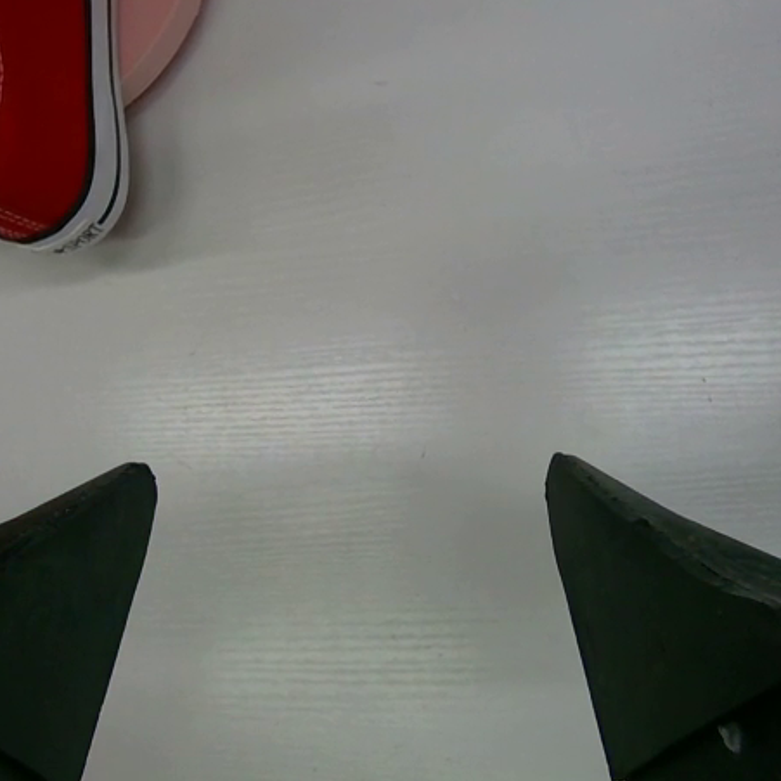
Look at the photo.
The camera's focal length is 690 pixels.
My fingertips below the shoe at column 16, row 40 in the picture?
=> yes
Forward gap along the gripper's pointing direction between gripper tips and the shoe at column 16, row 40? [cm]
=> 17.9 cm
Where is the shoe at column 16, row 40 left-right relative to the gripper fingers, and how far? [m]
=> left: 0.126 m
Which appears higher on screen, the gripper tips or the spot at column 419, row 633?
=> the gripper tips
